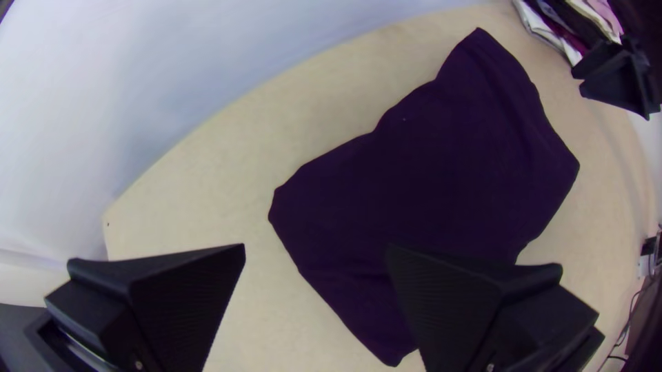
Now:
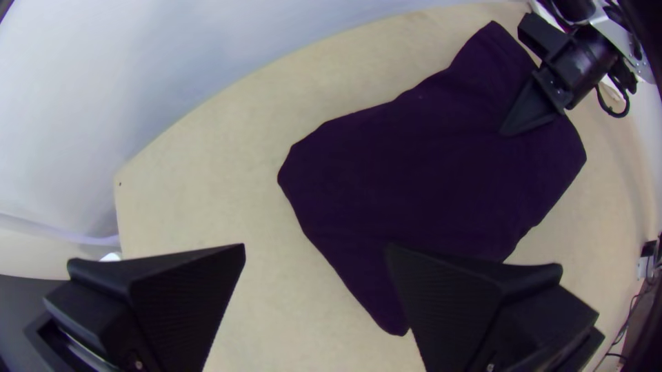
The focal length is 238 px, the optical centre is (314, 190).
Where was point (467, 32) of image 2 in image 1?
[448, 43]
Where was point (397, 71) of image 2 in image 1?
[371, 99]
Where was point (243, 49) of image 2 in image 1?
[215, 82]
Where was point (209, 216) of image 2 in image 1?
hidden
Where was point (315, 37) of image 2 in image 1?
[288, 62]
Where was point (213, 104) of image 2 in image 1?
[187, 145]
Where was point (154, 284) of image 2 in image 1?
on the gripper
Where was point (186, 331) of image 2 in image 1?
on the gripper
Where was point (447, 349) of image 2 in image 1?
on the gripper
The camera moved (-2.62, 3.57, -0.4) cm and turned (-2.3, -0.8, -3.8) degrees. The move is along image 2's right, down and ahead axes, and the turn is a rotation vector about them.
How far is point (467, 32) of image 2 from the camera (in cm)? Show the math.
In image 1: (448, 43)
Lens distortion: too large to triangulate
Depth by eye ≈ 25.2 cm
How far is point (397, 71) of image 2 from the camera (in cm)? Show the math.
In image 1: (371, 99)
Lens distortion: too large to triangulate
Depth by eye ≈ 26.0 cm
